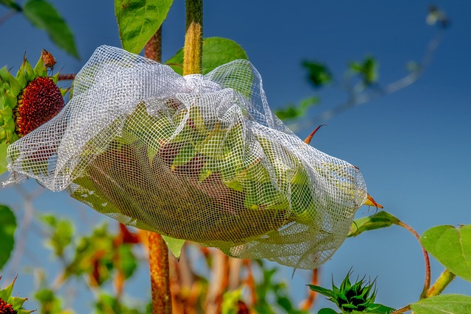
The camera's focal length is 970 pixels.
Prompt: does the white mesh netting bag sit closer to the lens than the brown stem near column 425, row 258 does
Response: Yes

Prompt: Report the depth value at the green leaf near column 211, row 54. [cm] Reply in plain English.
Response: I'd estimate 83.4 centimetres.

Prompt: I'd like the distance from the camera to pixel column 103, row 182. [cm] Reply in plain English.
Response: The camera is 67.1 centimetres from pixel column 103, row 182.

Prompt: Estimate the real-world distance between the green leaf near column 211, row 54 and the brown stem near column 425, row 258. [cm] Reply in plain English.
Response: About 25.3 centimetres, straight-line.

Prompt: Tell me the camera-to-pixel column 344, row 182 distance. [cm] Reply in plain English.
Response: It's about 69.4 centimetres away.

